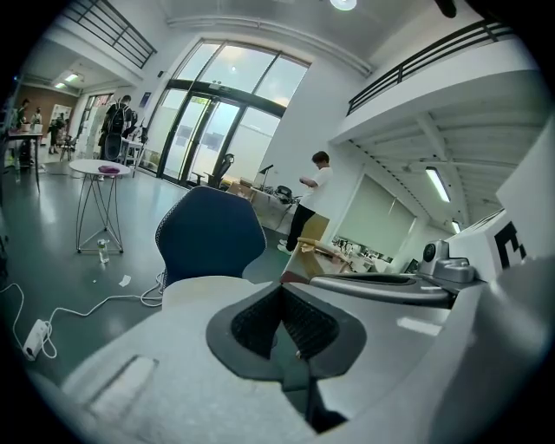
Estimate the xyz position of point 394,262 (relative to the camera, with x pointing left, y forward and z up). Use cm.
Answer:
(-408.0, 363.8, -151.9)

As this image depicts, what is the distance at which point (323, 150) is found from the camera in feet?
8.820

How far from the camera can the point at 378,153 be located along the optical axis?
8.658 ft

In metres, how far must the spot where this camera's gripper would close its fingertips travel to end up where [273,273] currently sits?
1.539

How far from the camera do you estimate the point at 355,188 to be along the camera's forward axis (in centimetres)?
310.5

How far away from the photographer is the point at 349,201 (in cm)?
319.9

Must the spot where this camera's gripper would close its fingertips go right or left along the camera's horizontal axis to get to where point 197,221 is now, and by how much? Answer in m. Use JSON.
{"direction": "left", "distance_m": 0.299}

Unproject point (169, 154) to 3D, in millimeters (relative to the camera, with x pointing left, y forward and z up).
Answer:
(2691, 2479, 1599)

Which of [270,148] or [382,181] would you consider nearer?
[270,148]

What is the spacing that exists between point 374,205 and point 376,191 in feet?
1.438

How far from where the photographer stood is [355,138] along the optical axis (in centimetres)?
260.0

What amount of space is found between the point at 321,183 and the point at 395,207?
350.4 cm

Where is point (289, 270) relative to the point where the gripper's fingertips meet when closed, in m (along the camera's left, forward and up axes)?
(-0.065, 0.775, -0.303)

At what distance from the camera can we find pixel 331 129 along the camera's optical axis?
8.369ft

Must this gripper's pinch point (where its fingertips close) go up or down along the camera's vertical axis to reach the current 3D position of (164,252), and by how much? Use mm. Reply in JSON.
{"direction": "down", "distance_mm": 59}

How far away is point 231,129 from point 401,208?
5555mm

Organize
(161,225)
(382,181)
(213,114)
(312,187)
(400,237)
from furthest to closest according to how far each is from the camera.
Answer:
(400,237) > (382,181) > (213,114) > (312,187) > (161,225)

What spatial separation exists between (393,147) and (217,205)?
11.452 feet

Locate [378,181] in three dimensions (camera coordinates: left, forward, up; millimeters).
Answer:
(-2856, 3156, 1089)

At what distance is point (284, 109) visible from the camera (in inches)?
101.37

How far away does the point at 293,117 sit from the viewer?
94.57 inches

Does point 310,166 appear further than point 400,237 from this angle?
No

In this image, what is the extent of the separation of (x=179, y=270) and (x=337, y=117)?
12.307ft

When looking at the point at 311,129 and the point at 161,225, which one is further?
the point at 311,129

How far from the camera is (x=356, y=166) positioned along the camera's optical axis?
9.667 feet

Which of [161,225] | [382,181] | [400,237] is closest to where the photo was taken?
[161,225]

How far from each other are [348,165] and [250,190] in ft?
8.047
